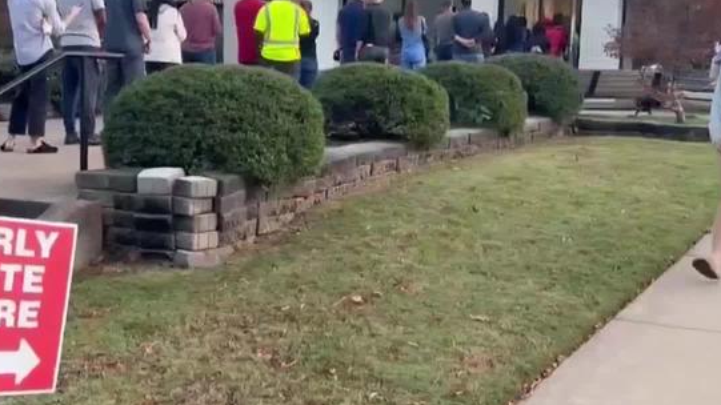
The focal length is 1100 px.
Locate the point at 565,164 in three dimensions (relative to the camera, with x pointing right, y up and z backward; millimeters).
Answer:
(1825, 339, -9951)

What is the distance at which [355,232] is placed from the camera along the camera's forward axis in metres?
6.98

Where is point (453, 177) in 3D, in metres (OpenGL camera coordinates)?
(0.74, 0.20, -8.81)

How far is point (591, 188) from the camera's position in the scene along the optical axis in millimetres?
8758

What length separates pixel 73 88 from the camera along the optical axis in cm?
984

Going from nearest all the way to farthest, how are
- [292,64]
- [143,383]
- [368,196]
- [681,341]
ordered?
1. [143,383]
2. [681,341]
3. [368,196]
4. [292,64]

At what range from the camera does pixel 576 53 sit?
25.1 meters

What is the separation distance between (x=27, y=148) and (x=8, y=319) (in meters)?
5.92

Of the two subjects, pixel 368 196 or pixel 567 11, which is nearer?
pixel 368 196

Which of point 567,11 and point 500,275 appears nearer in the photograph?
point 500,275

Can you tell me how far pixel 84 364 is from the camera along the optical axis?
4984 millimetres

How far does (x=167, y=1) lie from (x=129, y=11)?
1.93 ft

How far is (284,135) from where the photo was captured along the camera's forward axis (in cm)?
679

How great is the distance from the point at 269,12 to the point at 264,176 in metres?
4.16

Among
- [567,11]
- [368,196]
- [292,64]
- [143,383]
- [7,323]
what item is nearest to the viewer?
[7,323]

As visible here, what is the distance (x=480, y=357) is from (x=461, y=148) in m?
5.34

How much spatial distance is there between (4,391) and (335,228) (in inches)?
132

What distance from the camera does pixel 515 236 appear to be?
7.15 m

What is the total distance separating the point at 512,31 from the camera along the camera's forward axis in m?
19.0

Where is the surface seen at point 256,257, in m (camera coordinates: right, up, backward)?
(-0.62, -0.33, -6.52)

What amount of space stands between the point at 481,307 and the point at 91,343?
2025 millimetres

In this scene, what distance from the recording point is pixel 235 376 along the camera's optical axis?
4.85 m

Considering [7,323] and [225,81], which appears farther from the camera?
[225,81]
